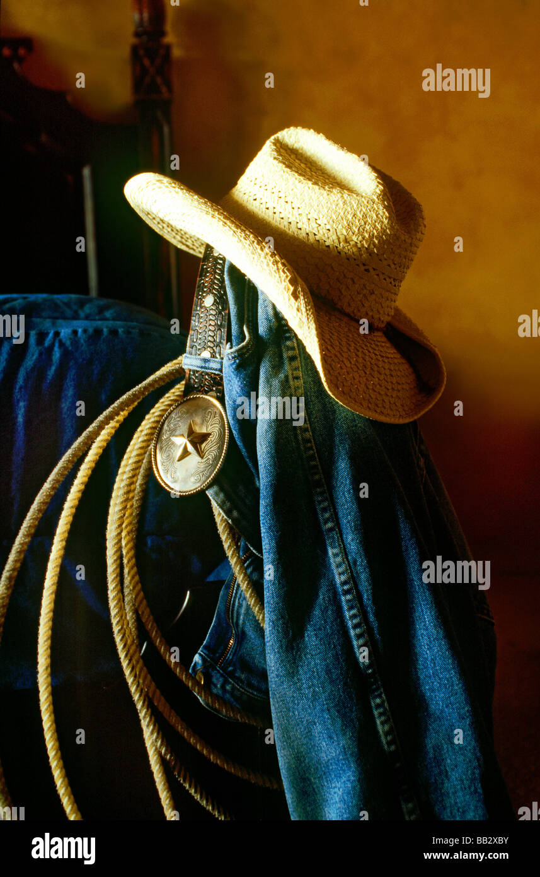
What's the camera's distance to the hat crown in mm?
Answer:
664 millimeters
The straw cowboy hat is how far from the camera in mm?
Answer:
679 millimeters
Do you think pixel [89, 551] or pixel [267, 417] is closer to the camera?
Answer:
pixel [267, 417]
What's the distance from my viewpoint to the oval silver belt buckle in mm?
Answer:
675 millimeters
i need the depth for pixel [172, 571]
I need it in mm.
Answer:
736 millimeters
